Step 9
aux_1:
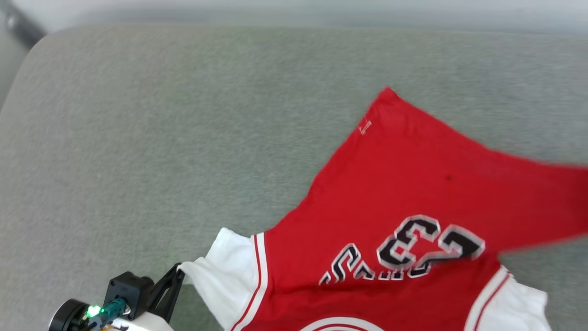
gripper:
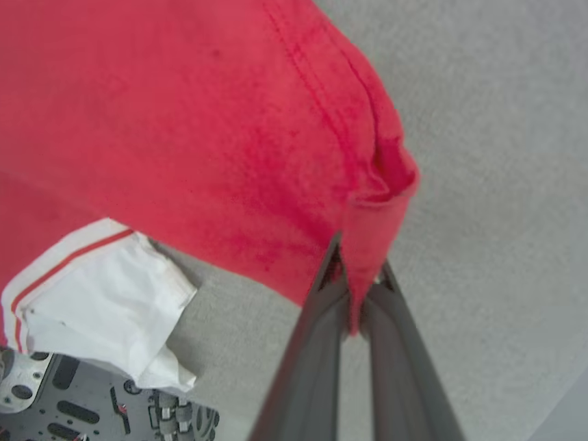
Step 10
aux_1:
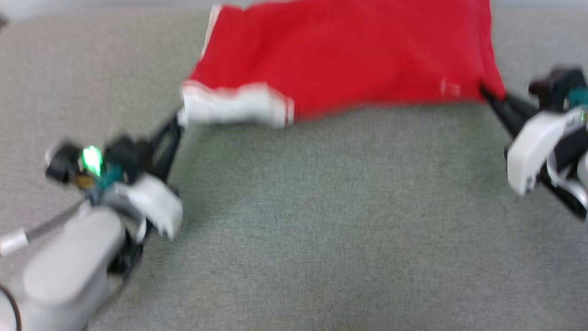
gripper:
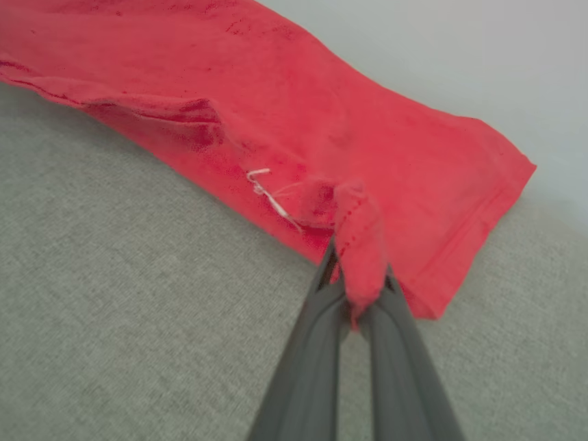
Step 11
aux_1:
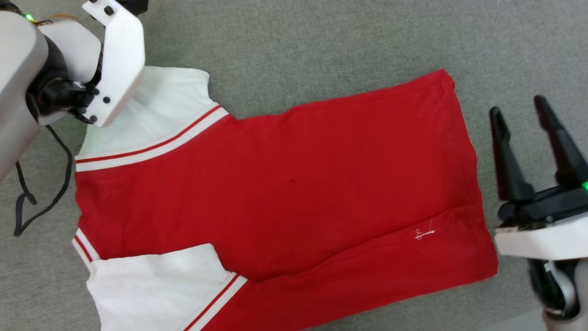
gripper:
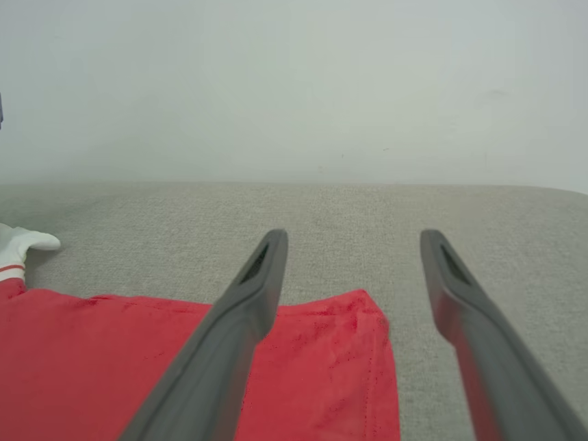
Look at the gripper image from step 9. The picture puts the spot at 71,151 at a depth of 0.20 metres.
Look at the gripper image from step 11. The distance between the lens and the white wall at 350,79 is 0.48 metres.
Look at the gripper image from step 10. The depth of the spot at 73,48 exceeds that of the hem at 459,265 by 0.06 metres.
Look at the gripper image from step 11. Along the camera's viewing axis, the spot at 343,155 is 0.54 metres out.
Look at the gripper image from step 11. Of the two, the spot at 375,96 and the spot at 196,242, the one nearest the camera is the spot at 196,242.
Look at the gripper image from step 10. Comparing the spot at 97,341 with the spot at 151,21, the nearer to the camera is the spot at 97,341.
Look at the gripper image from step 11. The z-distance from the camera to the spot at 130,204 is 0.39 metres.
